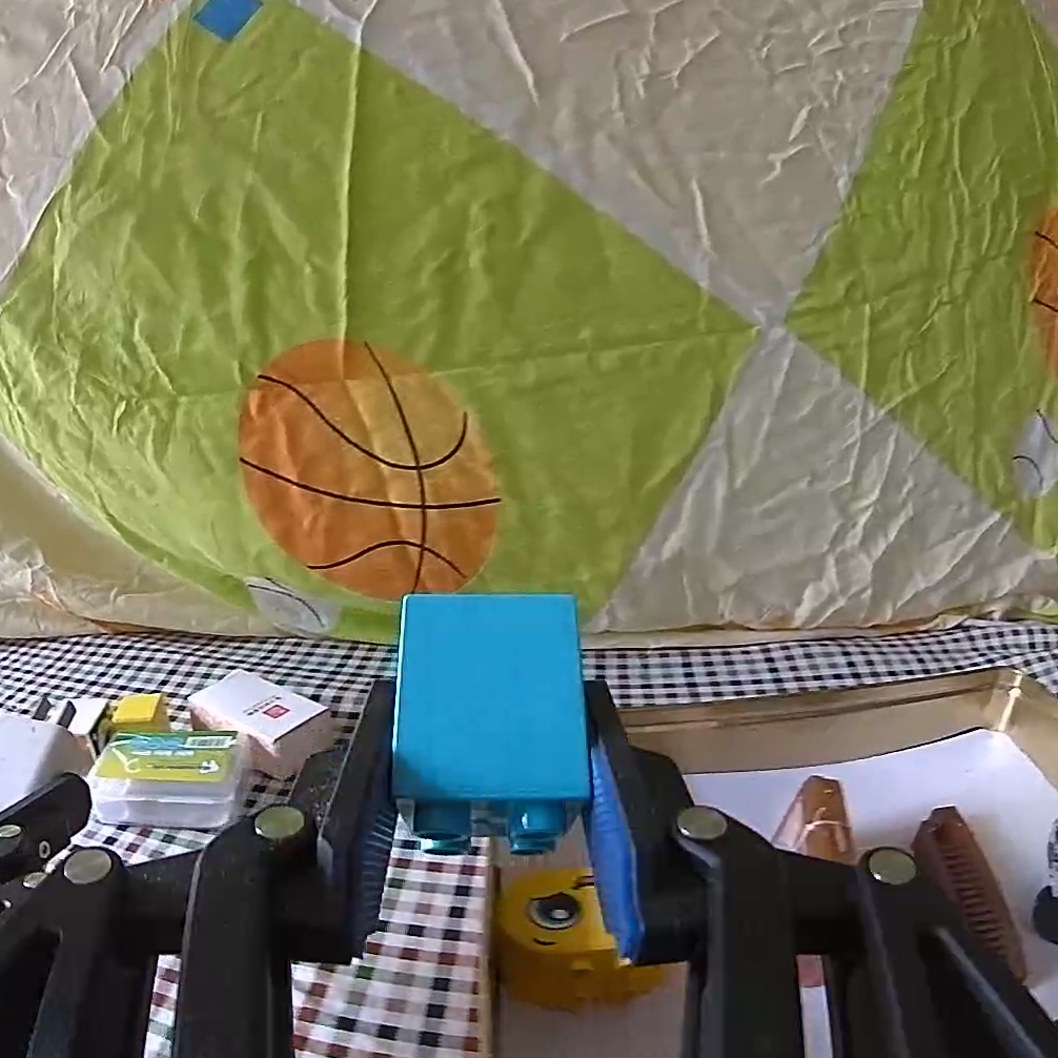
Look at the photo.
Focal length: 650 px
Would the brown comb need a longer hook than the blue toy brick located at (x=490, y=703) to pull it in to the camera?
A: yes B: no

A

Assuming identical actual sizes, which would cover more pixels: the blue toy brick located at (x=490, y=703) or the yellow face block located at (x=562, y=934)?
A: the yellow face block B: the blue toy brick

B

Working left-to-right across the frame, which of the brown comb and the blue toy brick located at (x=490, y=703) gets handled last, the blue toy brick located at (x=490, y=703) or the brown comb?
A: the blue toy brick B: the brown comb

B

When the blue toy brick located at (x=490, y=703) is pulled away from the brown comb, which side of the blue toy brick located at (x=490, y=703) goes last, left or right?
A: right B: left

A

